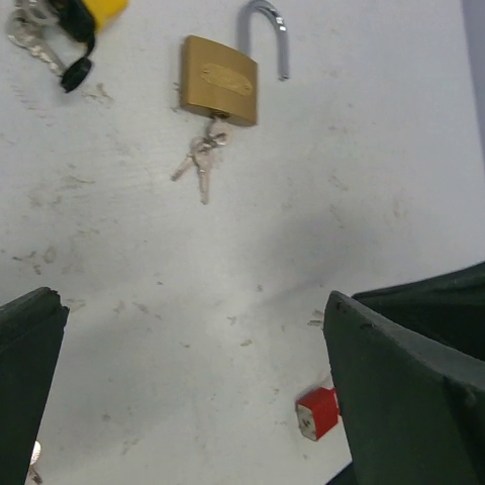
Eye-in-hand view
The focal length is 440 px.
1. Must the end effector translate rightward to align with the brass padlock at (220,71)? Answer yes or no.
yes
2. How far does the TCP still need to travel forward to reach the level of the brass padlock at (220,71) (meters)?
about 0.22 meters
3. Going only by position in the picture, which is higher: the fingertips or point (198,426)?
the fingertips
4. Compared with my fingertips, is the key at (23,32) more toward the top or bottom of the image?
top
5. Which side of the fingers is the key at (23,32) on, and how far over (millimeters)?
left 101 millimeters
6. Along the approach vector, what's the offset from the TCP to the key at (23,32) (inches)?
about 7 inches
